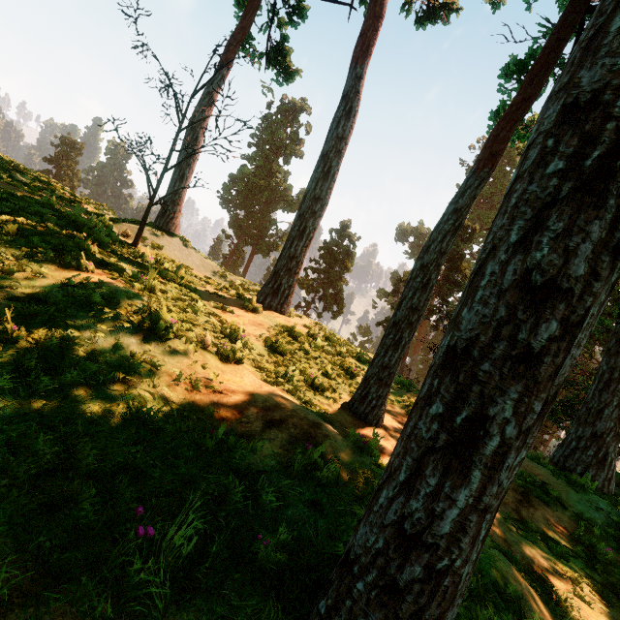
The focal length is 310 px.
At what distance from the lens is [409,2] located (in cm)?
2006

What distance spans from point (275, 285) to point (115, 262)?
19.8 feet

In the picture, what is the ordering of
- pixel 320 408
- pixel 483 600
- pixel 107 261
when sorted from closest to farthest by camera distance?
pixel 483 600
pixel 320 408
pixel 107 261

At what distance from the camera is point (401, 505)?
5.66 ft

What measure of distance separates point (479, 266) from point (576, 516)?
30.2 feet

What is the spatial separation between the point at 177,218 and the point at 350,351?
9.70 m

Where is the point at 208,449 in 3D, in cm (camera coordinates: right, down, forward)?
(-105, 145, 321)

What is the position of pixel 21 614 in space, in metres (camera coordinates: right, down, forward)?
(-1.58, 1.67, 1.70)

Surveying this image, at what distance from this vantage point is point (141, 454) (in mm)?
2873

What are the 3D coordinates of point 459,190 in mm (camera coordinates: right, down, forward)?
(3410, -2726, 7062)

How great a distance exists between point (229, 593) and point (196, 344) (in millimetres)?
3479

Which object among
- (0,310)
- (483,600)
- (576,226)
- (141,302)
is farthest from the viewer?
(141,302)

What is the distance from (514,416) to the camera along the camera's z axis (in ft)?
4.97

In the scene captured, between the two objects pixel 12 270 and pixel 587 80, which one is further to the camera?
pixel 12 270

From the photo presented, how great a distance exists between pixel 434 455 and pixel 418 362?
217ft

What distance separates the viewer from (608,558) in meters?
6.04

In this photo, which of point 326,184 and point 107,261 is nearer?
point 107,261

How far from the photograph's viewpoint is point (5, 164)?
1090 centimetres

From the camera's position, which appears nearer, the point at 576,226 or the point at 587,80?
the point at 576,226

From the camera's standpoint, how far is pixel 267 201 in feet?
172

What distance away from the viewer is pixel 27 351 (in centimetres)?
332

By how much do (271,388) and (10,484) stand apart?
10.5ft

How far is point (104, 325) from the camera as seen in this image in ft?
13.9
